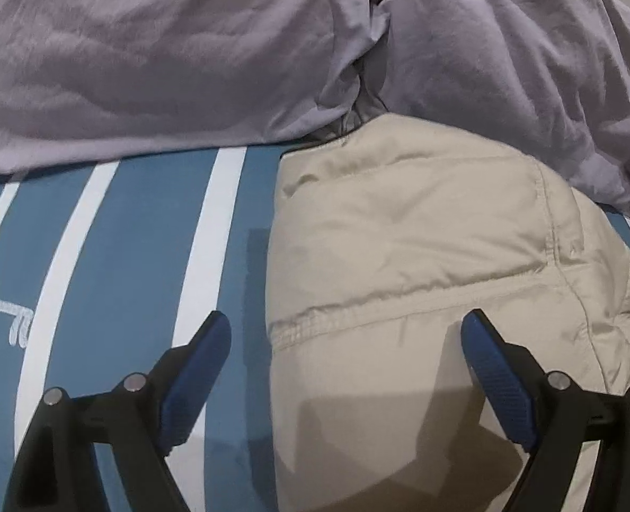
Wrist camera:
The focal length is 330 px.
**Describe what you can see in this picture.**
A puffy beige padded item lies on a blue and white striped sheet, with rumpled greyish-purple fabric behind it and my two gripper fingers in the foreground.

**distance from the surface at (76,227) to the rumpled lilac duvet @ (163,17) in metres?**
0.191 m

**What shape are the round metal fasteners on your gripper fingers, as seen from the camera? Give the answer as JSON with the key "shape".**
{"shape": "circular"}

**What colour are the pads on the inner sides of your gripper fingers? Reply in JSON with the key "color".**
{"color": "dark blue"}

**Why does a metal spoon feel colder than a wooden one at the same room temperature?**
Metal conducts heat away from your hand faster than wood does.

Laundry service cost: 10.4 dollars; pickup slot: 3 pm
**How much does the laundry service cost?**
10.4 dollars

